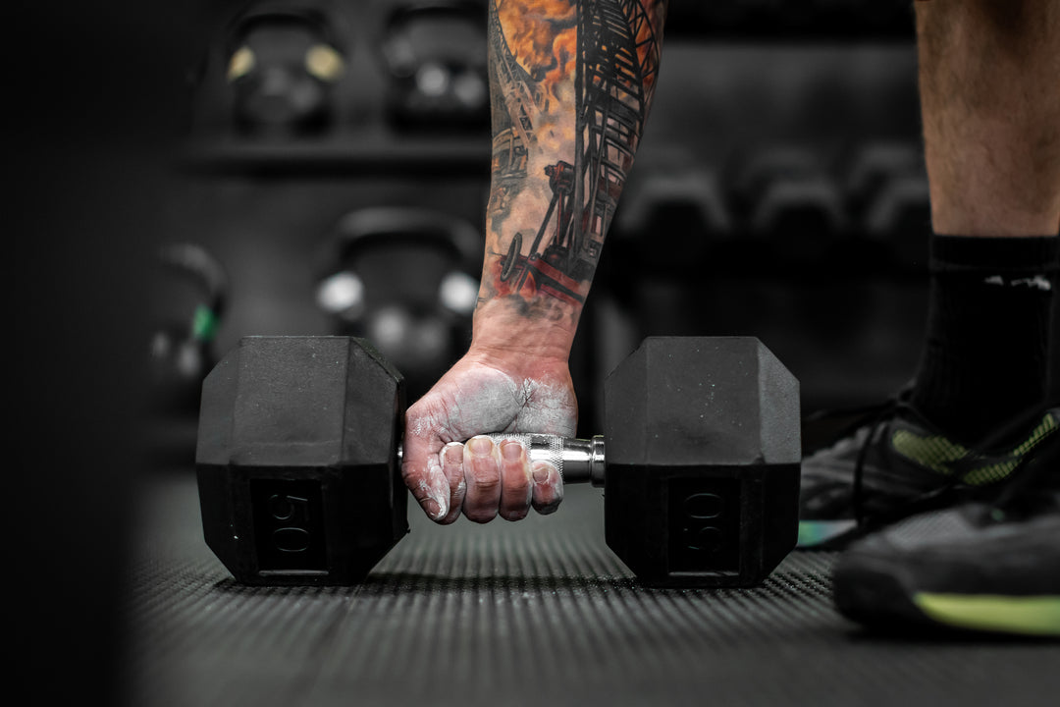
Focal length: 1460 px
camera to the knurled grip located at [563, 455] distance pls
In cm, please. Depth: 90.3cm.
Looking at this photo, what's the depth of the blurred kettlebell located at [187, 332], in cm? About 189.5cm from the camera.
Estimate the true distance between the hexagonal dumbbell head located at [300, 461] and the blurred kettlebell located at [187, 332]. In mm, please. About 1098mm, straight-line.
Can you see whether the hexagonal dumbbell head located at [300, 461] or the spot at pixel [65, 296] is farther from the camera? It would be the hexagonal dumbbell head located at [300, 461].
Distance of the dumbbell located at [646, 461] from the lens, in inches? Looks like 33.5in.
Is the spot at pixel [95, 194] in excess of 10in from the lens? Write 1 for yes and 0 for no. 1
